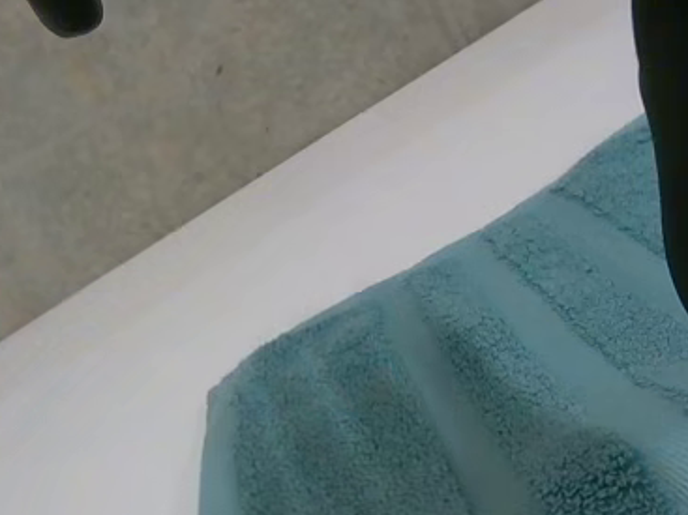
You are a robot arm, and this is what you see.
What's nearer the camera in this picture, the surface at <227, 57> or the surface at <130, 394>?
the surface at <130, 394>

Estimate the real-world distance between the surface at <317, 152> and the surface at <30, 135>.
~241 millimetres

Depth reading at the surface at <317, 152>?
~647 millimetres

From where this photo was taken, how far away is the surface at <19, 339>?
~626 millimetres

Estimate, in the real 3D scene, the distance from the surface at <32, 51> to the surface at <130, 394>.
~312 millimetres

